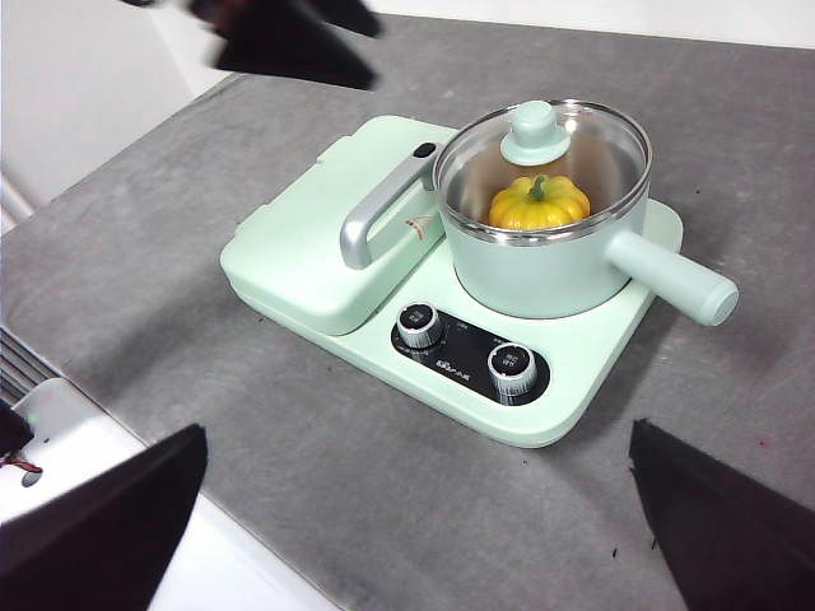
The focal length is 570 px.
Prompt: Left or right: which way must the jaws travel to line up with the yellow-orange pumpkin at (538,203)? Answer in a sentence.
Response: Measured against the claw, the yellow-orange pumpkin at (538,203) lies right.

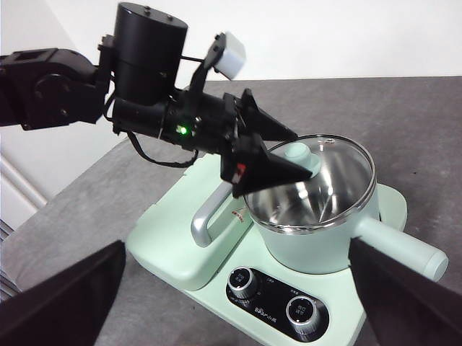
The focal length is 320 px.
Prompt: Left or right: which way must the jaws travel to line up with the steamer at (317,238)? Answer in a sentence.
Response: Measured against the claw, the steamer at (317,238) lies right.

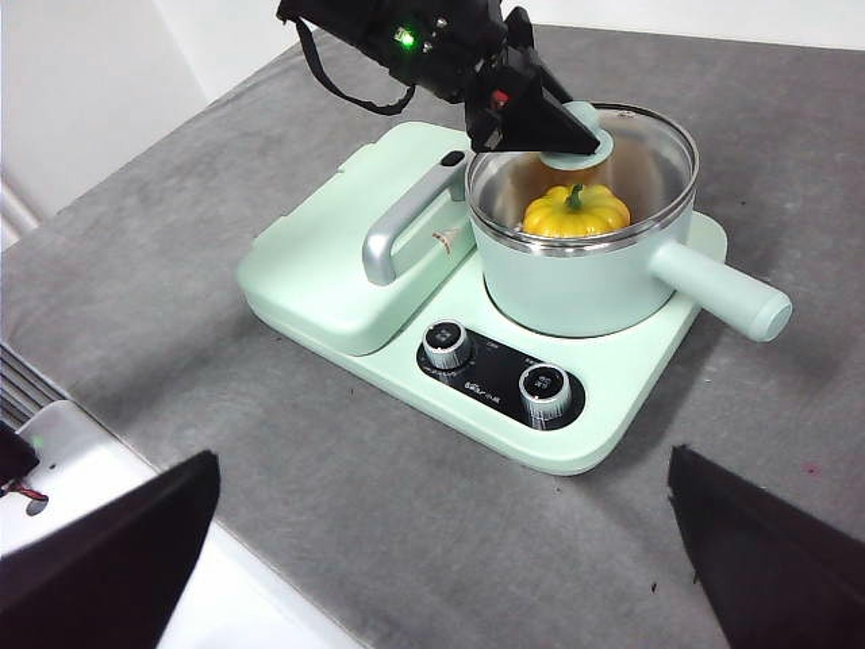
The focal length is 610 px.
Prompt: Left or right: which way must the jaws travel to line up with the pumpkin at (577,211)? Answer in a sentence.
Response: Measured against the claw, the pumpkin at (577,211) lies right.

